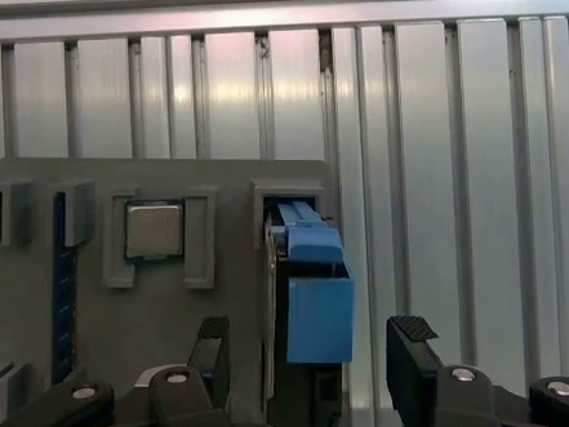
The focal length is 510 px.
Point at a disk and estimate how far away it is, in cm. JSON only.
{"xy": [312, 294], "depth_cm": 15.9}
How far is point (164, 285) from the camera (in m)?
0.306
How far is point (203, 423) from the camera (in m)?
0.093
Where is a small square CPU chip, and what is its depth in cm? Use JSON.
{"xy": [152, 228], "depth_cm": 29.8}
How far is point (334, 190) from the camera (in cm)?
32.1
